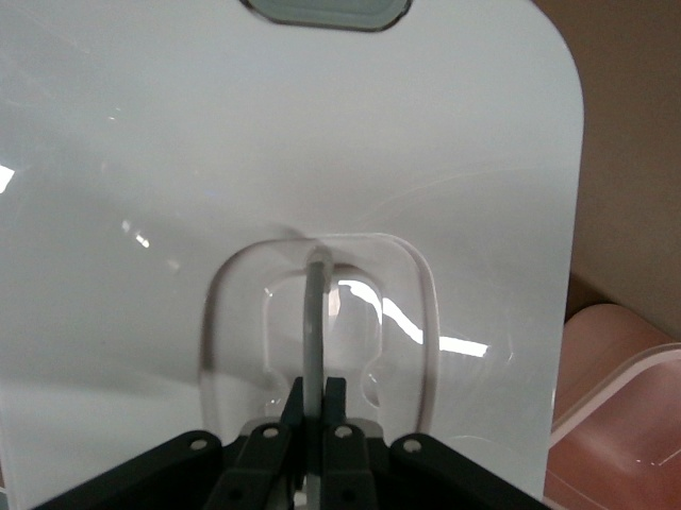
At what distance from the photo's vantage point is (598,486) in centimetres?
52.4

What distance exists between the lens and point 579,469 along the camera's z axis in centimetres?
52.4

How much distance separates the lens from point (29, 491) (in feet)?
0.582

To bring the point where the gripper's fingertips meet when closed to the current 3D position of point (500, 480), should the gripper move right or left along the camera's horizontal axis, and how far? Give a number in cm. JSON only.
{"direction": "right", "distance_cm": 4.7}

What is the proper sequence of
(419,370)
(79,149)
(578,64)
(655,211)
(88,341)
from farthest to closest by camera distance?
(655,211), (578,64), (419,370), (88,341), (79,149)

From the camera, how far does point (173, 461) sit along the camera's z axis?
102 mm

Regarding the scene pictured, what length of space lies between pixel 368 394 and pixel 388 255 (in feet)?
0.204

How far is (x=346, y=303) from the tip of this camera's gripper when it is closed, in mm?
46

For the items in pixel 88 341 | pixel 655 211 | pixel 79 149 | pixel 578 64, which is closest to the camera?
pixel 79 149

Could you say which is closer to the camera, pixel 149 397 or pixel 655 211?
pixel 149 397

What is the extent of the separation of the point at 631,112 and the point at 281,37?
439 millimetres

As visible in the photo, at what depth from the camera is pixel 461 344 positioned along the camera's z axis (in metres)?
0.186

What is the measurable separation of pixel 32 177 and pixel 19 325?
5.6 centimetres

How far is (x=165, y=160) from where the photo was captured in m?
0.149

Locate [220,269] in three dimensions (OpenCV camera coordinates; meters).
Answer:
(-0.049, 0.004, 0.166)

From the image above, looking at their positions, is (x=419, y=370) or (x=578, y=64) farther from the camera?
(x=578, y=64)

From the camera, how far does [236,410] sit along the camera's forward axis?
0.558ft

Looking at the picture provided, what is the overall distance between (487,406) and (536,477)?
5.1 centimetres

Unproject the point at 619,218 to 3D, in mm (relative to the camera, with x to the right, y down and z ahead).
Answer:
(319, -48, 472)

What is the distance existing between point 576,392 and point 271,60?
0.426 m

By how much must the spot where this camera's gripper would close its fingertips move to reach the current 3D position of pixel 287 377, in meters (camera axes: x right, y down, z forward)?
(-0.013, -0.014, 0.005)

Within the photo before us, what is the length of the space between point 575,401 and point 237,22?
437 millimetres

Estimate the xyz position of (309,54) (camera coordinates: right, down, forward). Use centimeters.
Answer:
(-1.3, -7.4, 14.8)

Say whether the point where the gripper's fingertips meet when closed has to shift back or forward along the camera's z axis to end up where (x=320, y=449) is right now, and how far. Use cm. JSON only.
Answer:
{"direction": "back", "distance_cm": 3.8}

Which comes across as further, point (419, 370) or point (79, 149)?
point (419, 370)

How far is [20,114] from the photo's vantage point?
0.132 meters

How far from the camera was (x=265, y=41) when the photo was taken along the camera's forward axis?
14.3 cm
